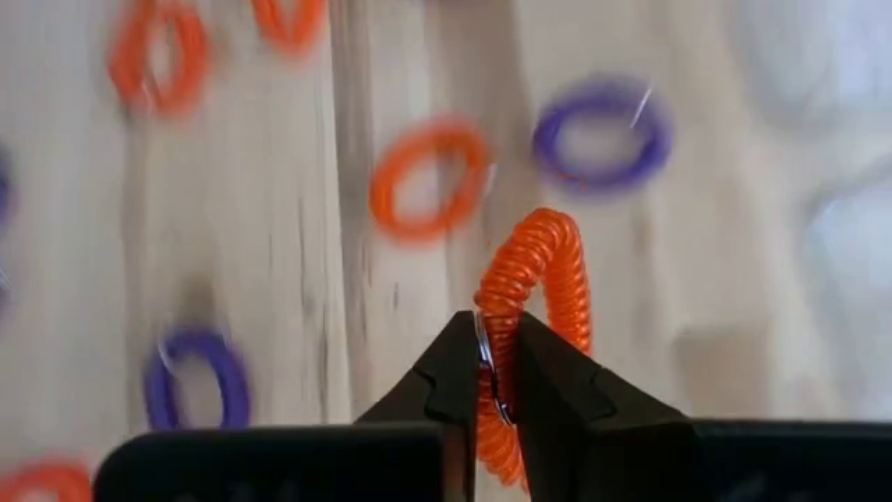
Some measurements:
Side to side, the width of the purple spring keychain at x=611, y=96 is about six centimetres.
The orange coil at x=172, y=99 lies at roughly twenty-two centimetres from the camera.
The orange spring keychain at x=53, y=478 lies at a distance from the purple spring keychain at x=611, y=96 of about thirty centimetres.
